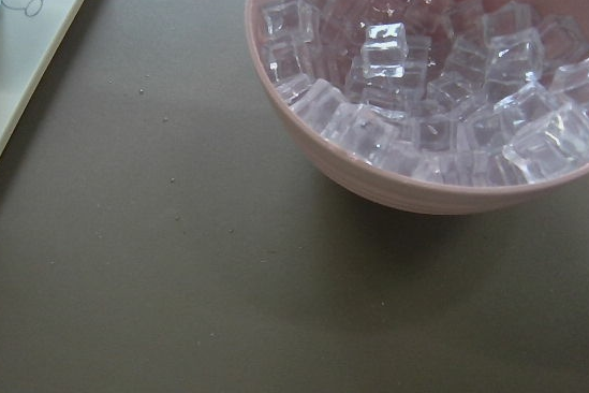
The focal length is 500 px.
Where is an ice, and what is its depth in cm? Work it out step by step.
Pixel: (385, 49)
Edge pixels: (360, 51), (407, 49)
Apparent size = sqrt((407 - 360)^2 + (51 - 49)^2) = 47 px
Actual size: about 2.5 cm
Distance = focal length * actual size / apparent size = 500 * 2.5 / 47 = 26.6 cm
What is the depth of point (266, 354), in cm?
26.9
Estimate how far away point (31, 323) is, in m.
0.284
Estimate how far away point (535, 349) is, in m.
0.262
